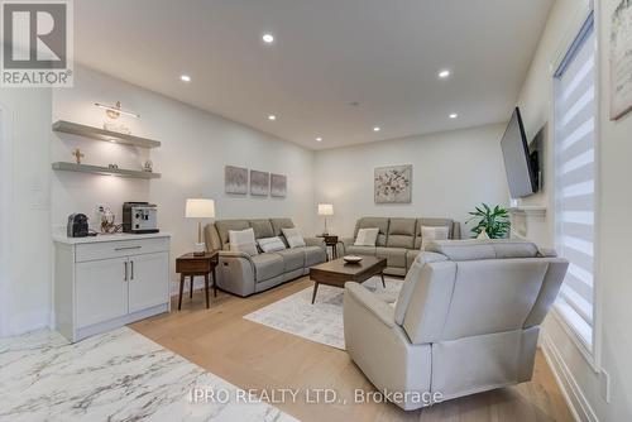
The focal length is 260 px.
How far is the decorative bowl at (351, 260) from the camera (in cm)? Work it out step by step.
Edge pixels: (343, 259), (362, 259)
True size ~ 25.9 cm
Apparent size = 362 - 343 = 19 px
Distance = focal length * true size / apparent size = 260 * 25.9 / 19 = 354.4 cm
